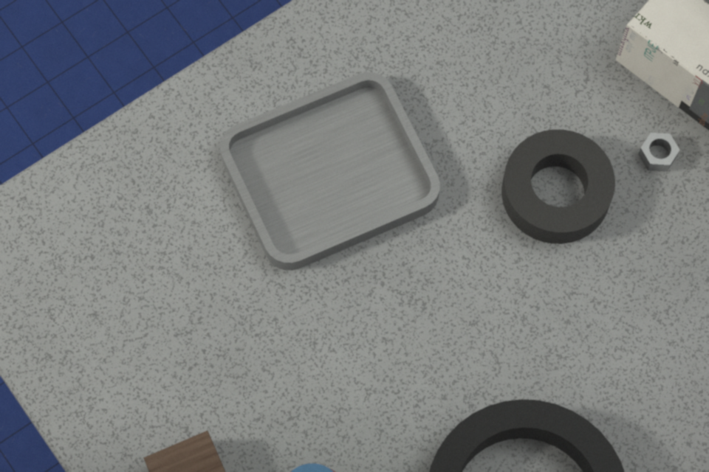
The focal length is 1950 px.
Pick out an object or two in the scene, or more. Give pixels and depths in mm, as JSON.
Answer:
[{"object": "tray", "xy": [329, 170], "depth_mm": 1109}]

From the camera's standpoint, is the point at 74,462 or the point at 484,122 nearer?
the point at 74,462

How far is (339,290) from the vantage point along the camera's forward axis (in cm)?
108.8

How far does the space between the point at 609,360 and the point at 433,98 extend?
0.184 metres

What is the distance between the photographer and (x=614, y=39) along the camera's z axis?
114.2 cm

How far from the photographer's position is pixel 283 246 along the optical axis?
1093 mm

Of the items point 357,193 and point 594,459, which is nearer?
point 594,459

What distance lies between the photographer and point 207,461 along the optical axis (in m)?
1.030

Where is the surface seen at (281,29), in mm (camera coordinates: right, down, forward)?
(-43, -121, 1143)

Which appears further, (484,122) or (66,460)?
(484,122)

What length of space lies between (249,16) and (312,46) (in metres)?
0.931

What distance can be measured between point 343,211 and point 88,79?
3.218 feet

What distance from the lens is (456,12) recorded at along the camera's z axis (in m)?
1.147

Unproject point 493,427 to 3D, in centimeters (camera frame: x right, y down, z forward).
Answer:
(7.4, 10.2, 103.7)

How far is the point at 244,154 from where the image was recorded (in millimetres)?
1112

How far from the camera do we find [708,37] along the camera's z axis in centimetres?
109.1

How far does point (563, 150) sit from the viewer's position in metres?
1.097

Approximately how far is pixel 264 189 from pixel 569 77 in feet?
0.622
